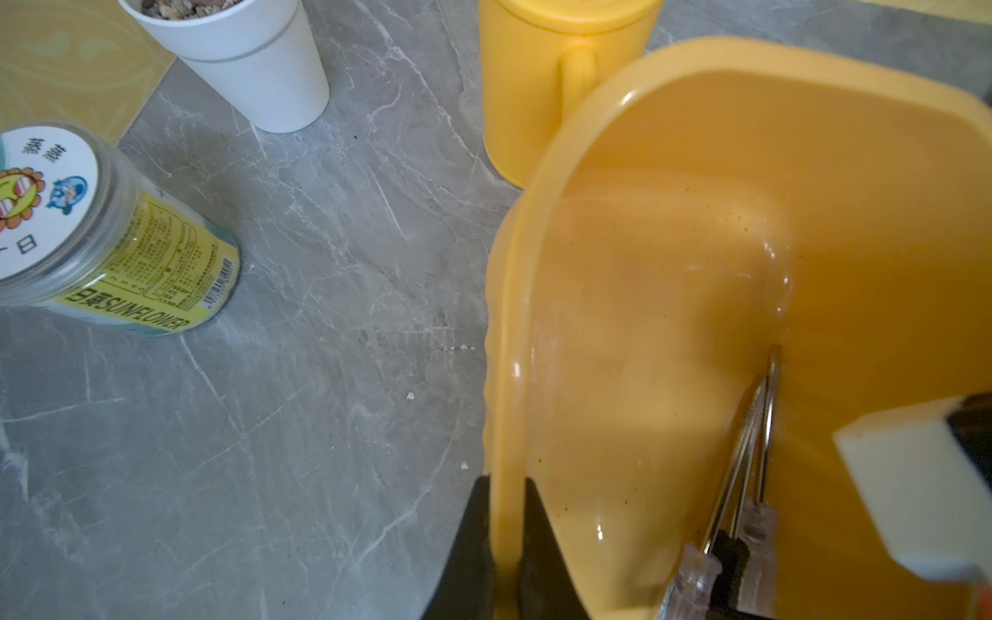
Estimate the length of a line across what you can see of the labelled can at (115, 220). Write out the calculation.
Actual span ~ 7.9 cm
Opposite edges: (95, 323), (128, 160)
Span in pixels = sqrt((128 - 95)**2 + (323 - 160)**2) = 166 px
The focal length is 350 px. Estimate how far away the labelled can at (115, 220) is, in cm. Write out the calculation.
Distance from the camera = focal length * actual span / span in pixels = 350 * 7.9 / 166 = 16.7 cm
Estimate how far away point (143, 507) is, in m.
0.186
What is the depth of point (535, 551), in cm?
6.8
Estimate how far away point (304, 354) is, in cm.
21.1
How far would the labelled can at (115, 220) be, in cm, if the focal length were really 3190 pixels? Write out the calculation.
Distance from the camera = focal length * actual span / span in pixels = 3190 * 7.9 / 166 = 151.8 cm
